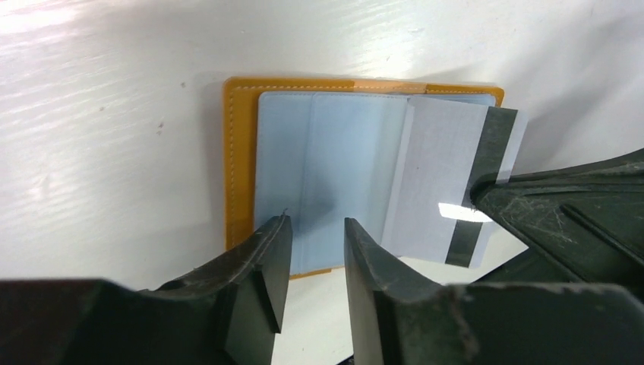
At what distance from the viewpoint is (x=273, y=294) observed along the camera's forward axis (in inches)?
4.47

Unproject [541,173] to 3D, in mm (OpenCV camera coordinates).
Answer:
(107, -6, 161)

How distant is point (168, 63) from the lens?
0.384ft

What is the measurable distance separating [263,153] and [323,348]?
14.7 centimetres

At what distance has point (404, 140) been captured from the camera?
16.6cm

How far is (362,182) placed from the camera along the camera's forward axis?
0.168 meters

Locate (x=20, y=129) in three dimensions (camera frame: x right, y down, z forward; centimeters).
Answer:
(-10.0, -1.9, 10.7)

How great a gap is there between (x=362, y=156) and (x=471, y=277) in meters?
0.169

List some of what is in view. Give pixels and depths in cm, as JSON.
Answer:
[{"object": "striped card", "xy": [436, 175], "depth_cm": 16.7}, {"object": "card holder", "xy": [238, 152], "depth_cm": 13.9}]

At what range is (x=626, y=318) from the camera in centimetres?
3.0

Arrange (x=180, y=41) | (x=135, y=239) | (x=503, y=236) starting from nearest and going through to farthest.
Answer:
1. (x=180, y=41)
2. (x=135, y=239)
3. (x=503, y=236)

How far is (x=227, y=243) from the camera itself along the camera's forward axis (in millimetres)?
153

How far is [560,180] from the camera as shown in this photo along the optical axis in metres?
0.150

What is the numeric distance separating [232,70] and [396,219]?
0.111 meters

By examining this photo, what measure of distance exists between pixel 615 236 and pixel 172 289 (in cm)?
17.6

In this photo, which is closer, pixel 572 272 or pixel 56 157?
pixel 56 157

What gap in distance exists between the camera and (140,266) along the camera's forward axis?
0.142 meters

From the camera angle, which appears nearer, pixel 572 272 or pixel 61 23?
pixel 61 23
